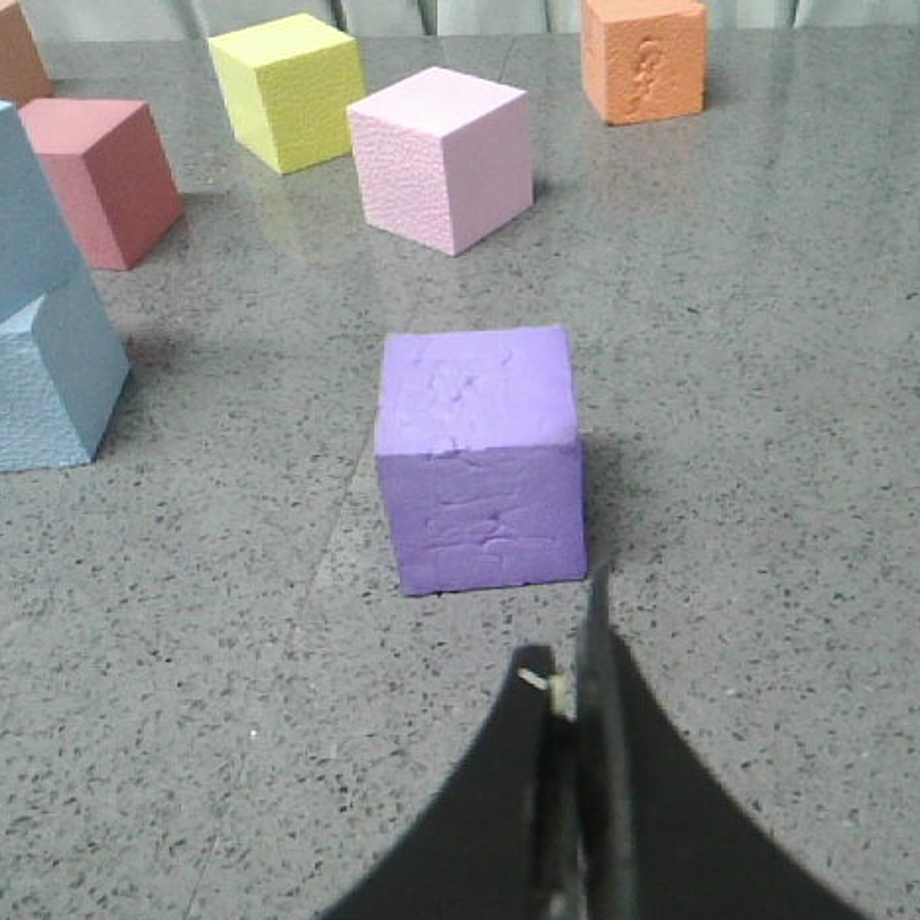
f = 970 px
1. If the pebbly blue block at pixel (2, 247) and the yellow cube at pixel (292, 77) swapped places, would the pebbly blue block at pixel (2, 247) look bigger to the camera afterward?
No
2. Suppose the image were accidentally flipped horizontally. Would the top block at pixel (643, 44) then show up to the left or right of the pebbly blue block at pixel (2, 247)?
Left
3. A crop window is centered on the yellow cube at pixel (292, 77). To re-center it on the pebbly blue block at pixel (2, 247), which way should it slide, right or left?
Left
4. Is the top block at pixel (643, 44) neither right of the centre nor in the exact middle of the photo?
No
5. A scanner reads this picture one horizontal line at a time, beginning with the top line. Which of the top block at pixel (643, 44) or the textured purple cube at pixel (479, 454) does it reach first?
The top block
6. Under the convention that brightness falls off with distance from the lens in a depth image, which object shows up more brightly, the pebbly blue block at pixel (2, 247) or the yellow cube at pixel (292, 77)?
The pebbly blue block
